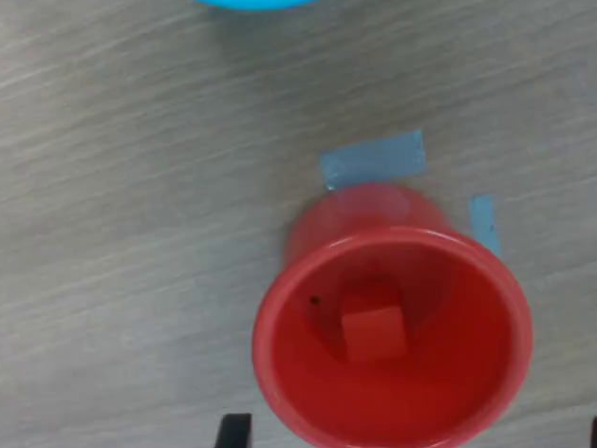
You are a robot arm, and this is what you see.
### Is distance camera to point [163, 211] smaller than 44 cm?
yes

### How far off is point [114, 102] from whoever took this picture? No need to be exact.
24 cm

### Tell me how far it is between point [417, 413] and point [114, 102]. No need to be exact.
17 cm

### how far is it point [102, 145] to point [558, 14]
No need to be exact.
19 cm

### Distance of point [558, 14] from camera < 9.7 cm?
no

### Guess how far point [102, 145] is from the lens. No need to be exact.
25 cm

